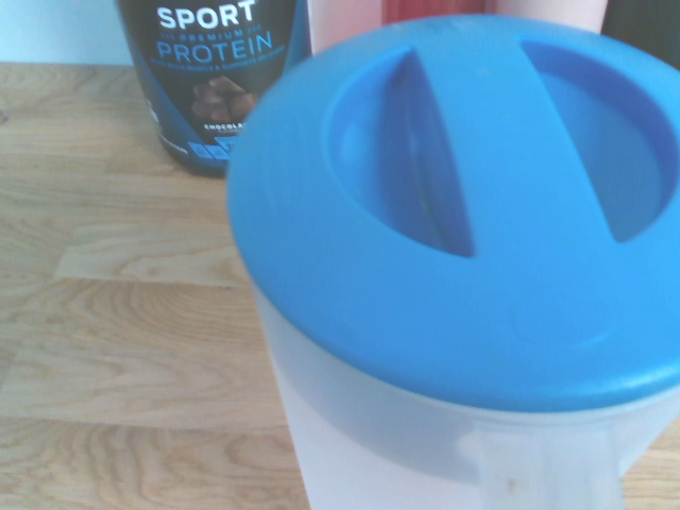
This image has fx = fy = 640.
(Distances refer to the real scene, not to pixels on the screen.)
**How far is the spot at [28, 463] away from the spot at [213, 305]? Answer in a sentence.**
The distance separating the spot at [28, 463] and the spot at [213, 305] is roughly 0.132 m.

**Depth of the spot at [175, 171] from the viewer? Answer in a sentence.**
The spot at [175, 171] lies at roughly 0.485 m from the camera.

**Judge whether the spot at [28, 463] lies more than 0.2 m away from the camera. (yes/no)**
Yes.

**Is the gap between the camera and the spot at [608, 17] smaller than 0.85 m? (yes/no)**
Yes.

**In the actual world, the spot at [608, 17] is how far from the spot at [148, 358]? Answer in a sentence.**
The vector from the spot at [608, 17] to the spot at [148, 358] has a length of 0.382 m.

